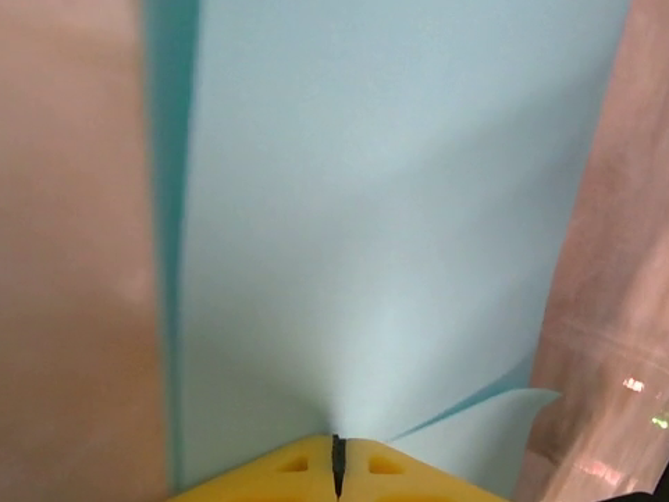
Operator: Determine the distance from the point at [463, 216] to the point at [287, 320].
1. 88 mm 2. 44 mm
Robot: 2.
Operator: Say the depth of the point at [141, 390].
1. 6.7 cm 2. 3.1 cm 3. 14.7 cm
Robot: 1.
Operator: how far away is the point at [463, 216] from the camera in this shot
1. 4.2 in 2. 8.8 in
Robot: 1.
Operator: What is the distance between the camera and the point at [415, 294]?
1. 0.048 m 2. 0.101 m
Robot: 2.
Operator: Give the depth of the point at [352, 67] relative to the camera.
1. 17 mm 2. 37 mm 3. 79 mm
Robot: 3.
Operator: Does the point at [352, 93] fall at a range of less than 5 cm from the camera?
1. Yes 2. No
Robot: 2.
